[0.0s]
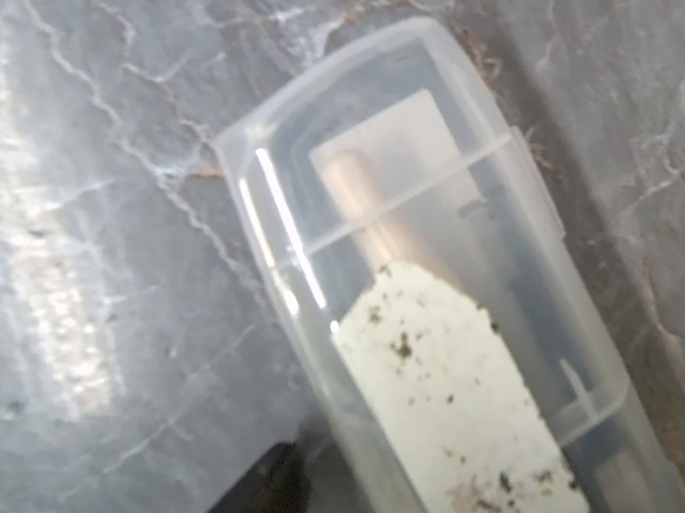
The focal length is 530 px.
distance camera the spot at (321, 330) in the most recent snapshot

~97 mm.

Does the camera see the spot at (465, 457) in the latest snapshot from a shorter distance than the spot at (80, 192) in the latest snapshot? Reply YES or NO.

YES.

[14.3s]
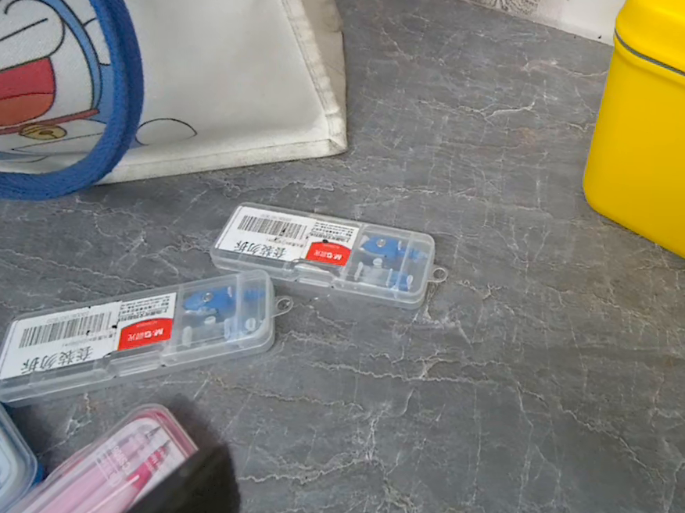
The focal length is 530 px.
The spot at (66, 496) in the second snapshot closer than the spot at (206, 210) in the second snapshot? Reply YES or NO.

YES.

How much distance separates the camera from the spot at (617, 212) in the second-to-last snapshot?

~86 mm.

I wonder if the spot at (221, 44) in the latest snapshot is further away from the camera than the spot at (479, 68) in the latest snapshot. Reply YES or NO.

NO.

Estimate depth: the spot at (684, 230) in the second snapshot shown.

~273 mm.

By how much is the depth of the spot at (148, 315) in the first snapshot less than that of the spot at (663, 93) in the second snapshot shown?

124 mm.

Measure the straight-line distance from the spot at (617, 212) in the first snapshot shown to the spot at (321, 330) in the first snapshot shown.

~55 mm.

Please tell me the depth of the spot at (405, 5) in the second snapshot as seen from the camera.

~492 mm.

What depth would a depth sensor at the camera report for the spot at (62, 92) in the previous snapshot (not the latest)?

~97 mm.

